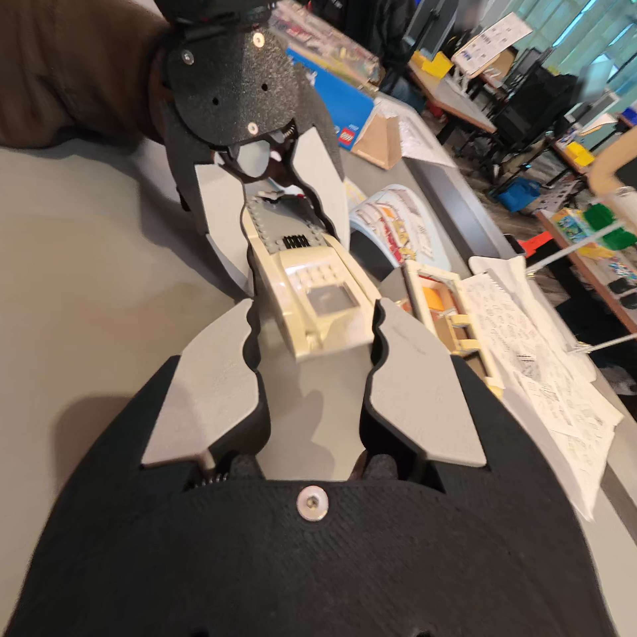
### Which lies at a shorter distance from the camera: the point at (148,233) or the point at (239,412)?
Looks like the point at (239,412).

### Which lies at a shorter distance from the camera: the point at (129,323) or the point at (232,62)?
Looks like the point at (232,62).

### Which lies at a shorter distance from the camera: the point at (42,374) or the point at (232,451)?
Looks like the point at (232,451).

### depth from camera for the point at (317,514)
I'd say 5.1 cm.

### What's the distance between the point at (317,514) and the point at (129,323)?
My estimate is 18.7 cm.

